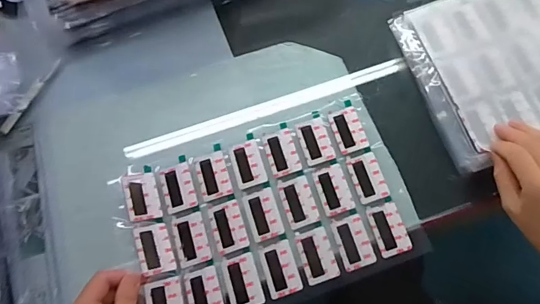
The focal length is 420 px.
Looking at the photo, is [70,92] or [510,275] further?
[510,275]

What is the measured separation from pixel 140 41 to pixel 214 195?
246 mm

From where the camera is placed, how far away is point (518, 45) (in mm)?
450

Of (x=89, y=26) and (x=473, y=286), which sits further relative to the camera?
(x=473, y=286)

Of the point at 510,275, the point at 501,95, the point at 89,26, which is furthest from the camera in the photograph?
the point at 510,275

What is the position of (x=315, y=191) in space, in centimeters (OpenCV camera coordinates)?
(5.3, 4.4, 46.3)

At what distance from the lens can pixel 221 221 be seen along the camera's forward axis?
0.468 metres

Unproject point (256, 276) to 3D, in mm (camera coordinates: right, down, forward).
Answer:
(-12, 132, 443)

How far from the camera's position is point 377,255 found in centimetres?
43.2

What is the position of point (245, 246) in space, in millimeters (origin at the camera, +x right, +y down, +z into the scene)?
(-24, 102, 457)

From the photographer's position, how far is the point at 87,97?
0.567 metres

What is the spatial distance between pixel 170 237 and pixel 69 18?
289mm

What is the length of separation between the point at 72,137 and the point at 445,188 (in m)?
0.454

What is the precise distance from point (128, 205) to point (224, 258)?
0.389 ft

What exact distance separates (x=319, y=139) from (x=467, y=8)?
23.6cm

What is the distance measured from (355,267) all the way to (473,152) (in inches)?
6.98

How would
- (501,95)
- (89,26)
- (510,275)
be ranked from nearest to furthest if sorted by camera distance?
(501,95), (89,26), (510,275)

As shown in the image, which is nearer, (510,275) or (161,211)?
(161,211)

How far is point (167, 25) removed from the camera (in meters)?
0.581

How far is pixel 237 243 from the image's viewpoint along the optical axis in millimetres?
458

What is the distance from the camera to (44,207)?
510mm

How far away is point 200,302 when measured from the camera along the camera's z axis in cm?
44.3

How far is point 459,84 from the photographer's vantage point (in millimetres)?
448
